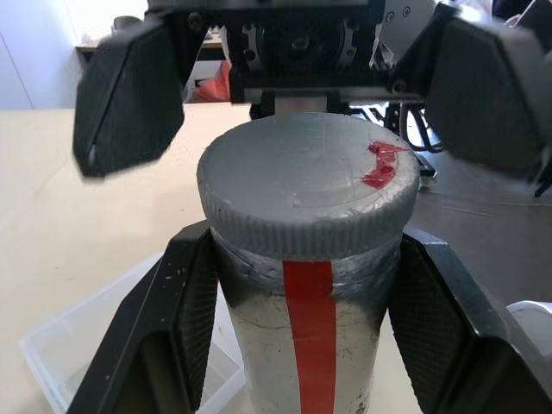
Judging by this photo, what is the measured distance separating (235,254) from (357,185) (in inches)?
1.09

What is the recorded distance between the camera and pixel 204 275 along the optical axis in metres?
0.077

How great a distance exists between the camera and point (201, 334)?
7.4cm

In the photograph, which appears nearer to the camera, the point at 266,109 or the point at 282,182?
the point at 282,182

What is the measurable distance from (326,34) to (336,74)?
1.3cm

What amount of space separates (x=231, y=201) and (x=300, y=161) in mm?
18

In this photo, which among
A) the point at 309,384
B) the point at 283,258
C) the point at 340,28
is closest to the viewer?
the point at 283,258

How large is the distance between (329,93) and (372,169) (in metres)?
0.057

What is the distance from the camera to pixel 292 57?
0.116 metres

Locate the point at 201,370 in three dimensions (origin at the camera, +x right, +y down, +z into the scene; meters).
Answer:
(-0.016, 0.035, 0.073)

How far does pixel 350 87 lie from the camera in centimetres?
11.2

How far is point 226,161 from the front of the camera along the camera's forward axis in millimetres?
74

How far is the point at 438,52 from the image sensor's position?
0.088m

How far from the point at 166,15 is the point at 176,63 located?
13 mm

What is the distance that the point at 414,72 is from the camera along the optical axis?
0.320 ft

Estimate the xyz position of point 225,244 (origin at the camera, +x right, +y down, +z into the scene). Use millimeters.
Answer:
(-10, 8, 71)

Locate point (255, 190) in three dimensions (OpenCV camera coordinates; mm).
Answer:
(-4, -3, 65)

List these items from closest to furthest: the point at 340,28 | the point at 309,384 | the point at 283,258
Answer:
the point at 283,258, the point at 309,384, the point at 340,28

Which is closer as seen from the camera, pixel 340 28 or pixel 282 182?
pixel 282 182

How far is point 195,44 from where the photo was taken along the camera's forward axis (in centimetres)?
10.5

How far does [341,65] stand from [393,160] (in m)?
0.060

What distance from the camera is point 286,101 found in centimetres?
12.1

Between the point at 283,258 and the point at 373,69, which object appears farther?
the point at 373,69
